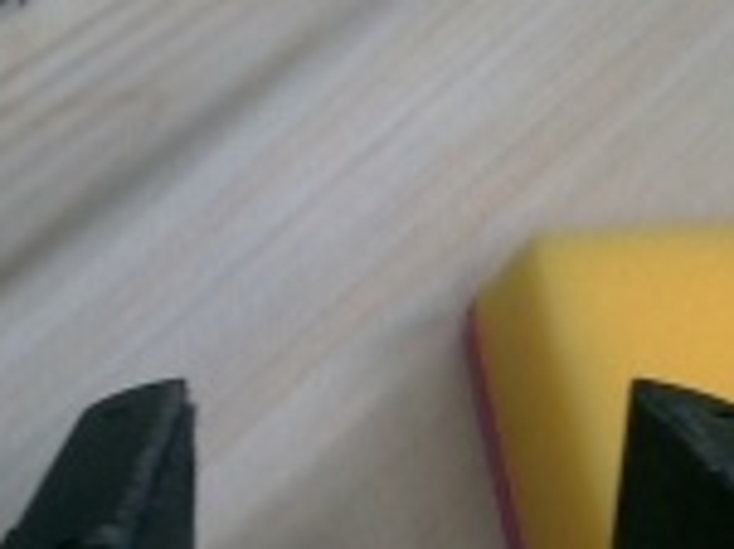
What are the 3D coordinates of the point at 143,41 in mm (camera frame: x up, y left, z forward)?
(36, 35, 169)

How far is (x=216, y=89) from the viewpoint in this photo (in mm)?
168

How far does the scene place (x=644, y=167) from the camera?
18.1cm

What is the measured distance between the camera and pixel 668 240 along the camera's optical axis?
0.146 m

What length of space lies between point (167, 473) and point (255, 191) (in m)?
0.079

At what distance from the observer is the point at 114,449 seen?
3.41 inches

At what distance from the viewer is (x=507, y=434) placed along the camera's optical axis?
145 mm

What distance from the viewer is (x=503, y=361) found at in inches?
5.75

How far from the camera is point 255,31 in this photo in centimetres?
17.5

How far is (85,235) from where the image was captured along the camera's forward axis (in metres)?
0.151

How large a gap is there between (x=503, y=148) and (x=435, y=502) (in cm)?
6.2

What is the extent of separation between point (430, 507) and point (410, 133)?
0.061 meters

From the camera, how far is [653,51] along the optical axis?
0.193 meters

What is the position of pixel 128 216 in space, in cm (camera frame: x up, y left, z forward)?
(0.8, 3.5, 15.5)

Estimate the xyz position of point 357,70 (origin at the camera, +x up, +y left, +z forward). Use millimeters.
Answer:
(33, 2, 176)
